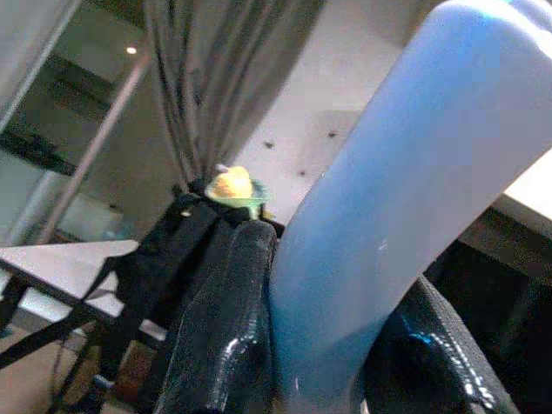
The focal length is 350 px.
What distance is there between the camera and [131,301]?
0.532 meters

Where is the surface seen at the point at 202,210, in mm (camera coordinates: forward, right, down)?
(563, -117, 5)

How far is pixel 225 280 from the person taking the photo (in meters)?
0.064

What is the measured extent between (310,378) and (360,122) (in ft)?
0.151

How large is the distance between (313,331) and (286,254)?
0.014m

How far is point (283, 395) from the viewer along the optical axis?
0.213 feet

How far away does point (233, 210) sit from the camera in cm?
58.2

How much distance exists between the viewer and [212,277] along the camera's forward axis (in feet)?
0.225

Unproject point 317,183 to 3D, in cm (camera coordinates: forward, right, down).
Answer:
(6.4, 0.8, -0.4)

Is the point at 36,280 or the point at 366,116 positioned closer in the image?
the point at 366,116

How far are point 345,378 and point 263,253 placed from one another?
2.8 cm

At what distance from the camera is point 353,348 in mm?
61

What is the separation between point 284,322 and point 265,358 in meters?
0.010

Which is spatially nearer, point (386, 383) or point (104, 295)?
point (386, 383)

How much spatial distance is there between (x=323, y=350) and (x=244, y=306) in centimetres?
1.6

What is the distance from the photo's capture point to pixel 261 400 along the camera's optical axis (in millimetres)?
53

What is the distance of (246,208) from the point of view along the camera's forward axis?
0.598 m

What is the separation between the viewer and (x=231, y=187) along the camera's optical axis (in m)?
0.595

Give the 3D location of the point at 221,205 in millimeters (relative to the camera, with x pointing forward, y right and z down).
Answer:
(585, -90, -2)

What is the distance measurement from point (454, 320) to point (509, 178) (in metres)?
0.026

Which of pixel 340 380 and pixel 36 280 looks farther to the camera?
pixel 36 280
